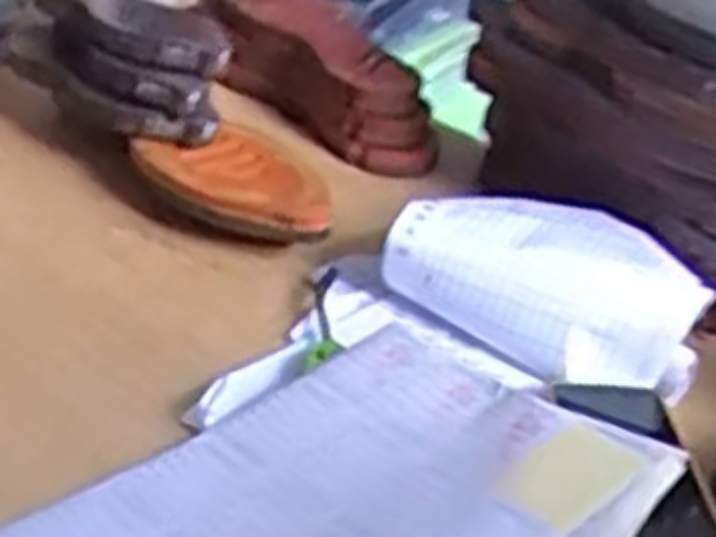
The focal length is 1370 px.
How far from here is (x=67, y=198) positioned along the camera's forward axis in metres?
0.985

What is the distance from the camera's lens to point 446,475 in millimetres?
718

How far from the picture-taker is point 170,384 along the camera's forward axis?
0.822 metres

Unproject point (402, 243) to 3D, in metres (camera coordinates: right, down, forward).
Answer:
(0.029, -0.017, 0.905)

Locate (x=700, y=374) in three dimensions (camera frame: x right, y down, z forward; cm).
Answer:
(22.7, 7.0, 93.1)

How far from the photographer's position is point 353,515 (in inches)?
27.30

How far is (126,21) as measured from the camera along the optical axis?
39.43 inches

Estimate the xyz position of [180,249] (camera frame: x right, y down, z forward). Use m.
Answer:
(-0.123, -0.013, 0.946)

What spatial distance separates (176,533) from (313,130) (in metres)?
0.523

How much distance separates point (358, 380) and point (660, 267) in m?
0.253

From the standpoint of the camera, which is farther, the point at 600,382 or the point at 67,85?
the point at 67,85

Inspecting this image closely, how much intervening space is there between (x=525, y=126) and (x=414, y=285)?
0.214 m

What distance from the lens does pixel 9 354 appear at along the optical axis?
83.3 cm

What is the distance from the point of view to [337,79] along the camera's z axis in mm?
1107

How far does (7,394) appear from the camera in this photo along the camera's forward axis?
0.801m

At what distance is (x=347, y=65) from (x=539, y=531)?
0.544 metres

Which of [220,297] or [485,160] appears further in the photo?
[485,160]

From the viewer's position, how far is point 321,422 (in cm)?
77.4

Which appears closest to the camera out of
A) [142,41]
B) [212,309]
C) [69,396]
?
[69,396]

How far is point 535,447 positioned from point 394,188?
43.6 cm

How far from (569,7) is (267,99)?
317 millimetres

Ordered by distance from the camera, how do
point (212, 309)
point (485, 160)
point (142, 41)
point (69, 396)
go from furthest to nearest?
point (485, 160) → point (142, 41) → point (212, 309) → point (69, 396)

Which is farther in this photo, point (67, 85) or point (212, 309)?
point (67, 85)
